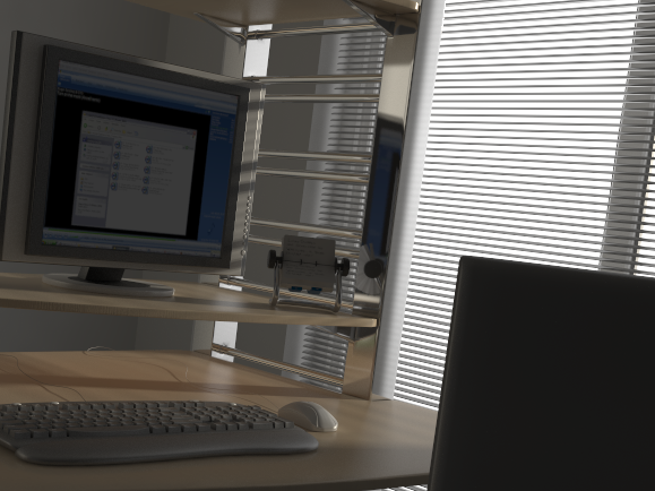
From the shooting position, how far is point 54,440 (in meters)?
1.23

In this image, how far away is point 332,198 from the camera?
3361mm

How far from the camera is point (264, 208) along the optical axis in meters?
3.38

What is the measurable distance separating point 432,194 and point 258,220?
1.07 metres

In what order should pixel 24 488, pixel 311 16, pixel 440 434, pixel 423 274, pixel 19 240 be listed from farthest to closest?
pixel 423 274 > pixel 311 16 > pixel 19 240 > pixel 24 488 > pixel 440 434

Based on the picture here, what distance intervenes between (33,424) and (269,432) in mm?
343

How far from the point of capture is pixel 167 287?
1870 mm

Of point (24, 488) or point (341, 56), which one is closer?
point (24, 488)

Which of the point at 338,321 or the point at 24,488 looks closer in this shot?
the point at 24,488

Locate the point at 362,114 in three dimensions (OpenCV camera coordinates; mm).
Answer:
(107, -407, 3189)

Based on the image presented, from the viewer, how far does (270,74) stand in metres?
3.39

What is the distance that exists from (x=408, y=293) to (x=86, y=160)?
5.41ft

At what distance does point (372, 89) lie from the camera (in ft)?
10.8

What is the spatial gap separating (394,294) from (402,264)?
6cm

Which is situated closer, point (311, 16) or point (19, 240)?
point (19, 240)

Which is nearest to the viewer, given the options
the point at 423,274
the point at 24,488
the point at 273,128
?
the point at 24,488

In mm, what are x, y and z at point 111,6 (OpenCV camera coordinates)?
(-772, -853, 3588)

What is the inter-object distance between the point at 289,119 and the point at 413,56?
146 centimetres

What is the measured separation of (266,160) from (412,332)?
2.65 feet

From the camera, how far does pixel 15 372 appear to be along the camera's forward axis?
1.72 m

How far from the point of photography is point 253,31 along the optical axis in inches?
87.6

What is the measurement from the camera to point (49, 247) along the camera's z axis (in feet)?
5.46

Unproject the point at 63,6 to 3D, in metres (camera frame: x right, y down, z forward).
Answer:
(-0.91, -0.82, 3.45)
